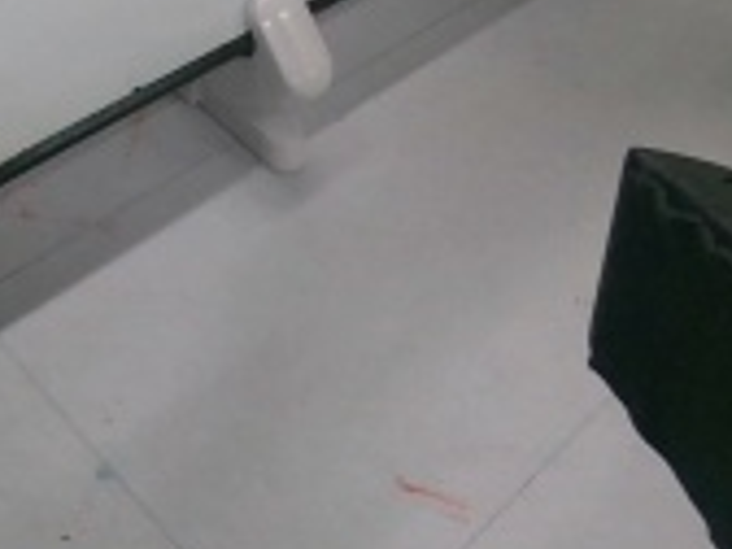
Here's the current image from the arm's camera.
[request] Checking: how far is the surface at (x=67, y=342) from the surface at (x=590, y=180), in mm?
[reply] Roughly 124 mm in a straight line.
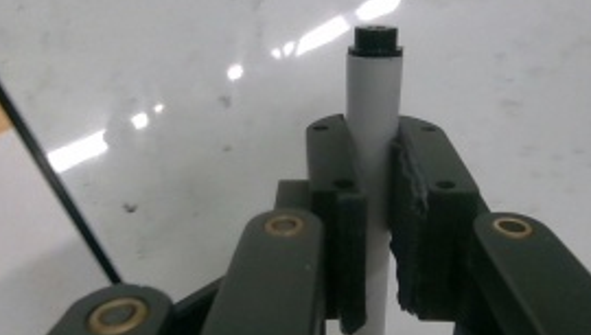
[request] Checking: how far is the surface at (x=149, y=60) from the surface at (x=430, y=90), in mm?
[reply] Roughly 96 mm in a straight line.
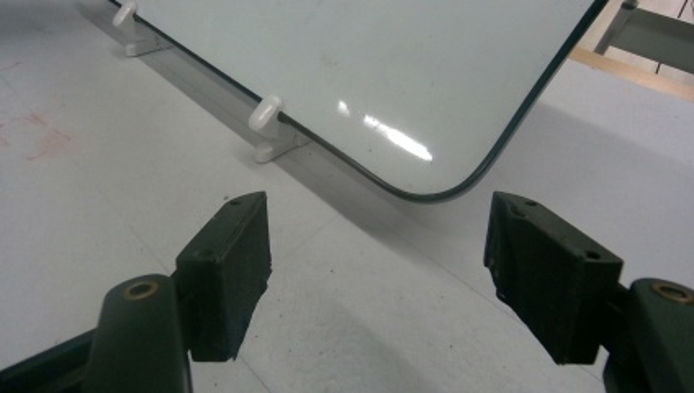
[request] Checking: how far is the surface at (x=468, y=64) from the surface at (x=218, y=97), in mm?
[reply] Roughly 174 mm in a straight line.
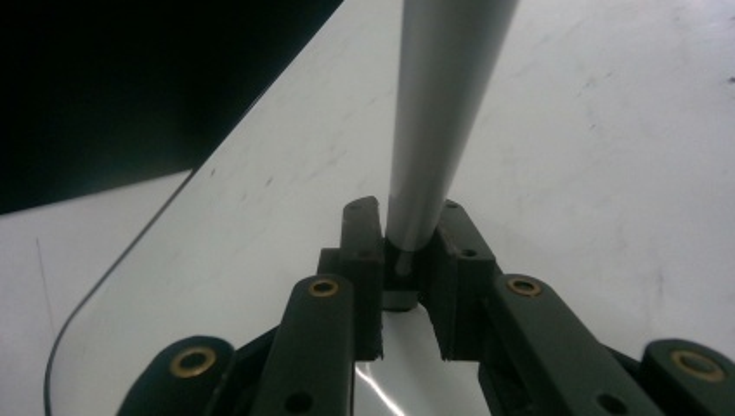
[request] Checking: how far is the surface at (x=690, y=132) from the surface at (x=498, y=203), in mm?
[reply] Roughly 52 mm in a straight line.
